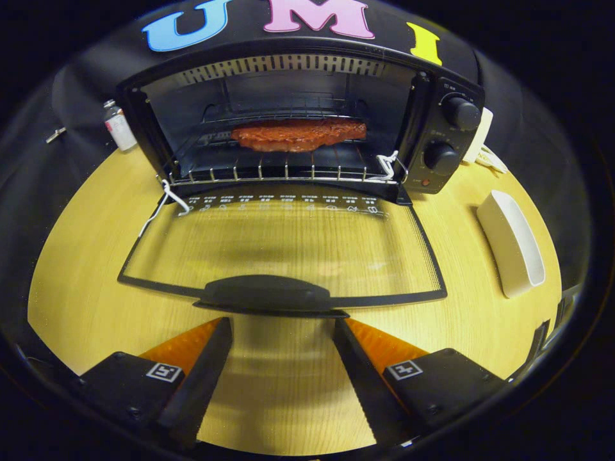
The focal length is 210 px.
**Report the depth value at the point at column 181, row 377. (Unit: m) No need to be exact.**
I'd estimate 0.05 meters.

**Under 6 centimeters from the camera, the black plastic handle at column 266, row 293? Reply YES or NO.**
NO

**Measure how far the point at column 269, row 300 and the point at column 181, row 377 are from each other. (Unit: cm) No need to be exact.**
Straight line: 10 centimeters.

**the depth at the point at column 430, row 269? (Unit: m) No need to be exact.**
0.17 meters, roughly.

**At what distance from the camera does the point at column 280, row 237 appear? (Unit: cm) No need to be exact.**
It's about 19 centimeters away.

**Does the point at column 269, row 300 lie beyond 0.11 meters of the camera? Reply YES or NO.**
YES

